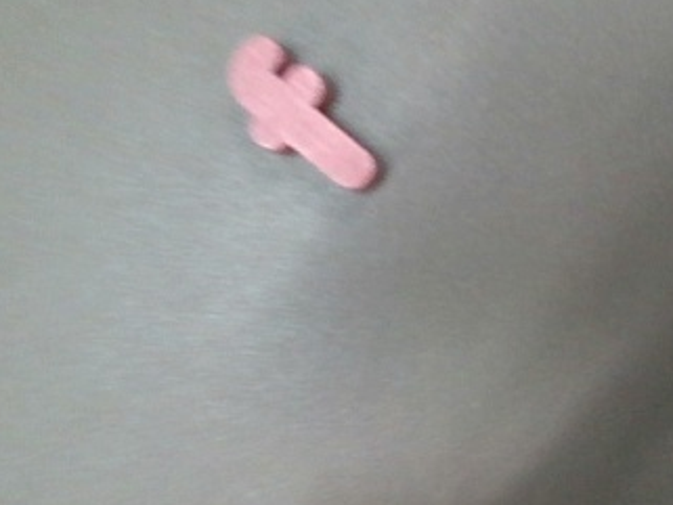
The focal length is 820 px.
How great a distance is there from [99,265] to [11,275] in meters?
0.018

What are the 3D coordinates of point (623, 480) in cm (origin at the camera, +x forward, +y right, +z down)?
(15.4, 5.8, 4.6)

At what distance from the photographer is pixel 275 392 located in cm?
16.5

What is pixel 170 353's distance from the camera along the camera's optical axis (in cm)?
16.9

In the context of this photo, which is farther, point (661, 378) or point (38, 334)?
point (38, 334)

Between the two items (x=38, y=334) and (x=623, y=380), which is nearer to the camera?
(x=623, y=380)

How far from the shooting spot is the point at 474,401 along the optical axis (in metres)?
0.159

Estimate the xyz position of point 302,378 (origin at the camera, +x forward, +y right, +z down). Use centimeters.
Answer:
(16.4, -0.6, 2.5)

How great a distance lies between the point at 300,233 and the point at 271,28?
3.9 cm

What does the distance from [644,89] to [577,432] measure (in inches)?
2.69

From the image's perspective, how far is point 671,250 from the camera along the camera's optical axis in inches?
5.95

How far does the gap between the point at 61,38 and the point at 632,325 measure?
12.4 cm

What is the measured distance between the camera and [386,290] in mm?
161

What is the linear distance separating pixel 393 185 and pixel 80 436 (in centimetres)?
8.2

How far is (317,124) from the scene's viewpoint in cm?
15.6

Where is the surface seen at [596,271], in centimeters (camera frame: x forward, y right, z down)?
(15.4, 5.1, 0.4)

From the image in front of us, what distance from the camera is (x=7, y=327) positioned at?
0.573ft

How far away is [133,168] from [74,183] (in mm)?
12

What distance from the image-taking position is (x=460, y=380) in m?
0.159

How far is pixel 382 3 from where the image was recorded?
0.524 feet

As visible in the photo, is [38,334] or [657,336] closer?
[657,336]
